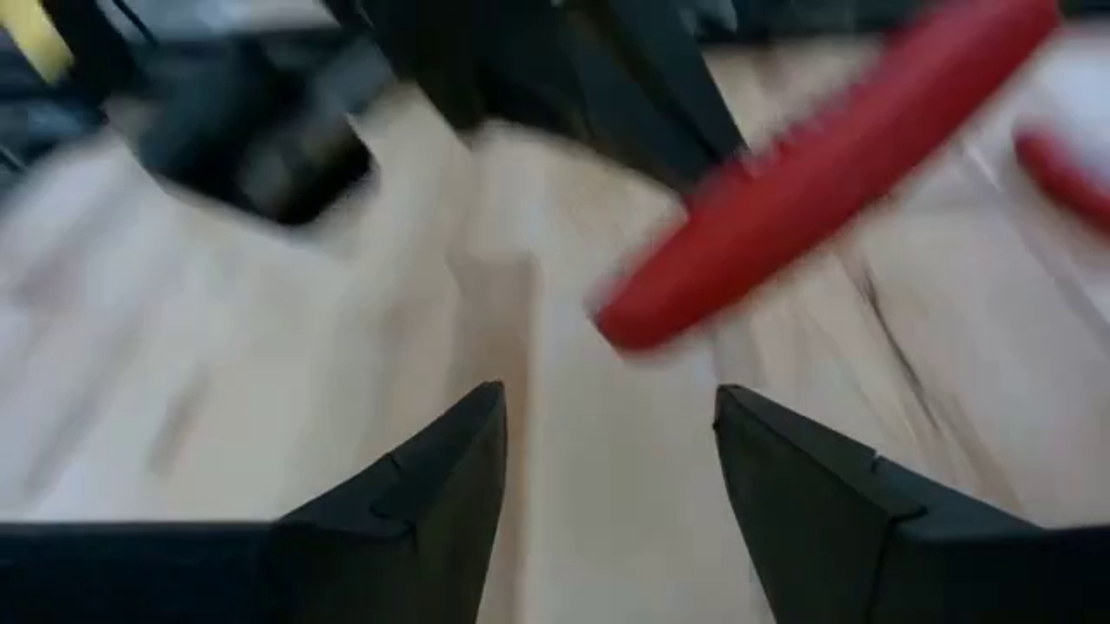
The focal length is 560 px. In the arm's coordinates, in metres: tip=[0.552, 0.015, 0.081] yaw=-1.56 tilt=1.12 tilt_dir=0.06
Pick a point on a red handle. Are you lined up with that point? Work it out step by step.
Red handle: pixel (765, 215)
Spot straight below the gripper: (620, 563)
Gap right in the image ≈ 0.024 m
Gap up in the image ≈ 0.008 m
Image right, in the arm's axes = (cos(yaw), sin(yaw)) = (cos(-1.56), sin(-1.56)) = (0.011, -1.000)
Image up, in the arm's axes = (-sin(yaw), cos(yaw)) = (1.000, 0.011)
Move = gap right × image right + gap up × image up = 0.024 × (0.011, -1.000) + 0.008 × (1.000, 0.011) = (0.008, -0.024) m
Goal = tip + move = (0.552, 0.015) + (0.008, -0.024) = (0.560, -0.009) m
Length of the move = √(0.008² + (-0.024)²) = 0.025 m
Lined up (within 0.02 m)? 0.025 ≥ 0.02, so no
